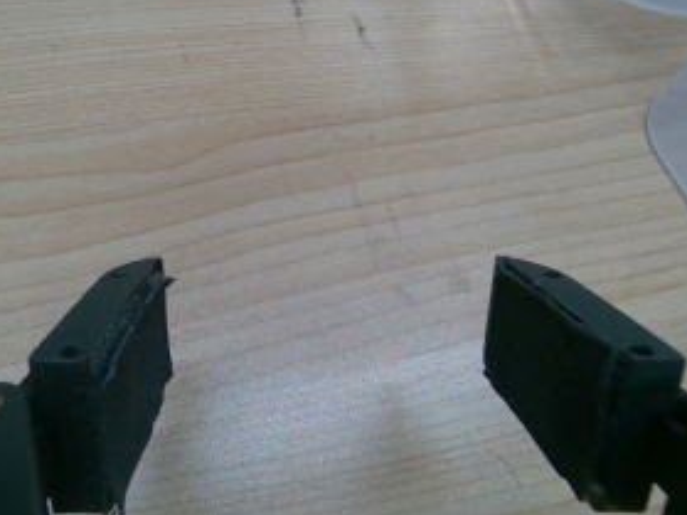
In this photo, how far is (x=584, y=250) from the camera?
0.534 feet

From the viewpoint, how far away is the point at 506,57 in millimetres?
199

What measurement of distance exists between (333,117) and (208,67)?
0.150 feet

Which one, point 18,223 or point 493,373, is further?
point 18,223

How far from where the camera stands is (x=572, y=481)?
83mm

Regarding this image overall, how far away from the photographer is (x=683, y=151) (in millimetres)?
178

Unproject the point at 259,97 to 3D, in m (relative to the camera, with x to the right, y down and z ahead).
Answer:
(-0.028, -0.052, 0.173)

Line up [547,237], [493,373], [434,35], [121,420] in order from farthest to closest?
[434,35]
[547,237]
[493,373]
[121,420]

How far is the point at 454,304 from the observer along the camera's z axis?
0.147 m

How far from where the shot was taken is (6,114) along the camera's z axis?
15.3 centimetres

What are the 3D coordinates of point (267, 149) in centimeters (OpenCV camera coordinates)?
(-2.4, -3.3, 16.3)

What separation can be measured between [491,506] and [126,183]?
0.411 feet

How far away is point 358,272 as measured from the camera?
14.7cm

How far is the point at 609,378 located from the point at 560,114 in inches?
5.35

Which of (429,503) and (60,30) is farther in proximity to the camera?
(60,30)

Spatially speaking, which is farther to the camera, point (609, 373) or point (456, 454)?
point (456, 454)

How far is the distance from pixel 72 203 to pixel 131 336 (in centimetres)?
8.6

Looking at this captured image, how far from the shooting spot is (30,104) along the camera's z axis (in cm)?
15.6

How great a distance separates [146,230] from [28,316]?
0.123 feet

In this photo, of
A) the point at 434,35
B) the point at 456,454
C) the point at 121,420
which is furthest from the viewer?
the point at 434,35

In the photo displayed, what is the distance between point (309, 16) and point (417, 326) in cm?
12.2

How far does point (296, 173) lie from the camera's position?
0.160 meters

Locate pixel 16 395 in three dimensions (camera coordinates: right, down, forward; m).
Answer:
(-0.041, 0.017, 0.061)
